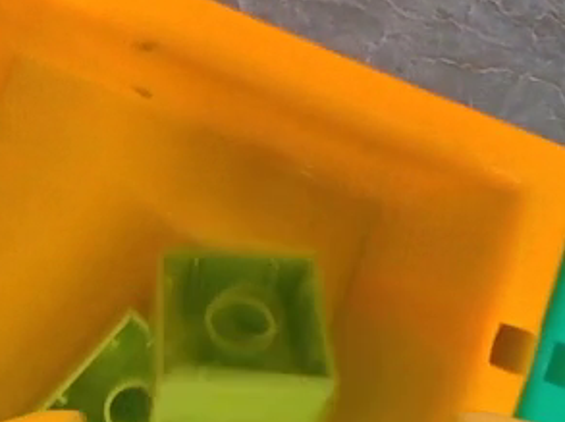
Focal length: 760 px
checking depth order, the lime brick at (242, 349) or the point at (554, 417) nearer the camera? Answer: The point at (554, 417)
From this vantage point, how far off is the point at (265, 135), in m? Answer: Approximately 0.176 meters
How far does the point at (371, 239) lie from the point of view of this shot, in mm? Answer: Approximately 189 millimeters
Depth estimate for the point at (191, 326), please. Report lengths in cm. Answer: Approximately 16.6 centimeters
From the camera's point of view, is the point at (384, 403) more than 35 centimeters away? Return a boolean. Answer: False
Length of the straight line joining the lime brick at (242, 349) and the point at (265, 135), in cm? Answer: Approximately 4.9 centimeters
